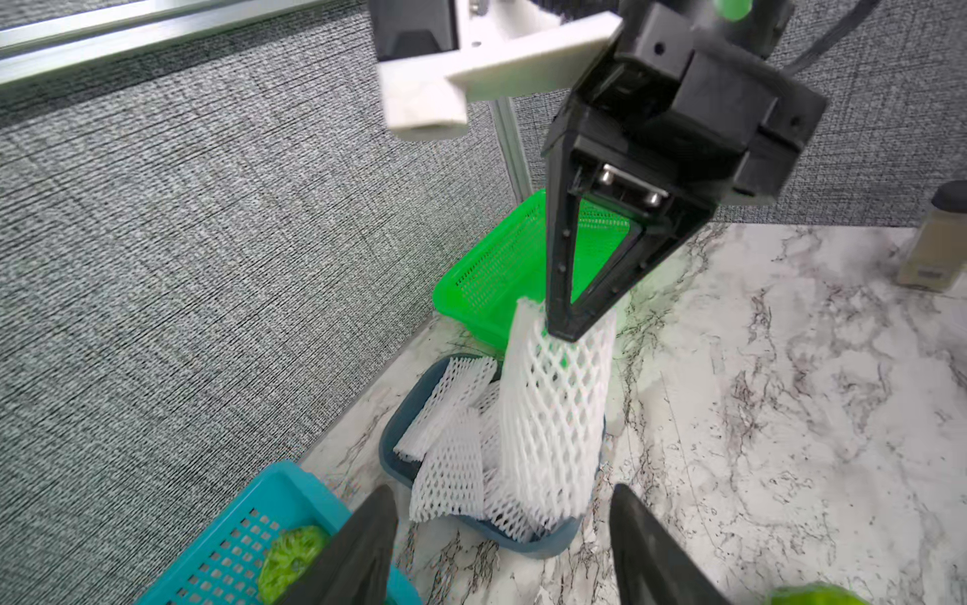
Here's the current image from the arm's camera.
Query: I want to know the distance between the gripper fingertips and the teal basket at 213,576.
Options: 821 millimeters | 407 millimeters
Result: 407 millimeters
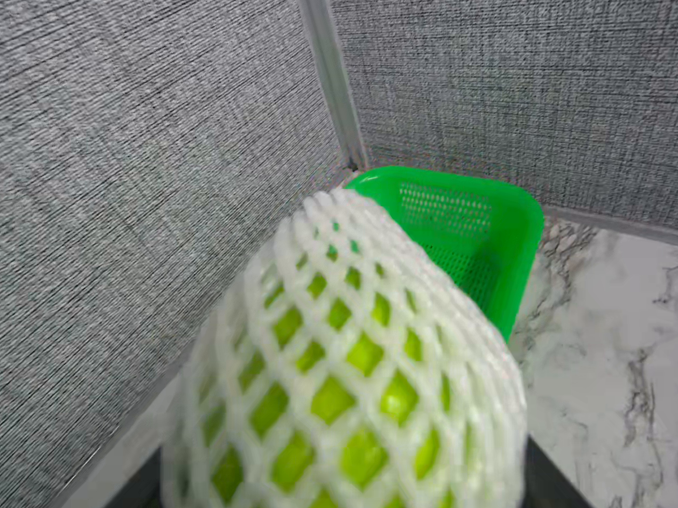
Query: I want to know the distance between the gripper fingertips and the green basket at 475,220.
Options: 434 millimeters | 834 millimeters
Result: 434 millimeters
